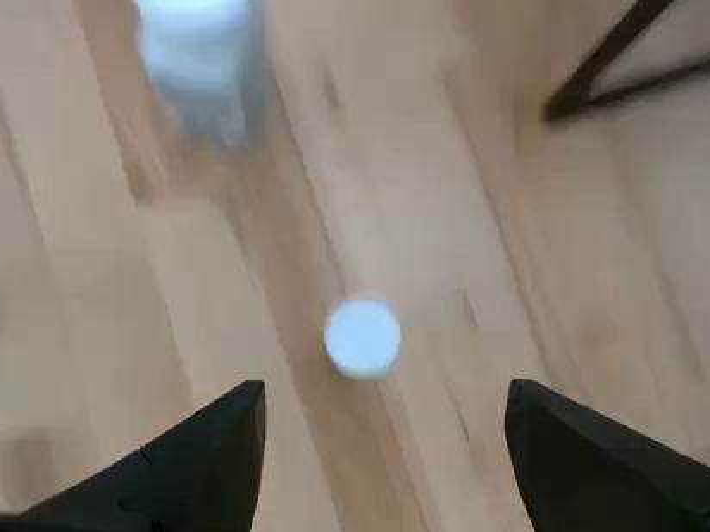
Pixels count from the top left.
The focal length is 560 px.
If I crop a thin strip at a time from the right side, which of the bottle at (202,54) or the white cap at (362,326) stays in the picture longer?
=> the bottle
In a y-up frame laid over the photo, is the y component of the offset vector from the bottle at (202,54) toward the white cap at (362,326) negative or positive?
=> negative
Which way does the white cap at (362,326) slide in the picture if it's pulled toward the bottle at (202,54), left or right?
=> left
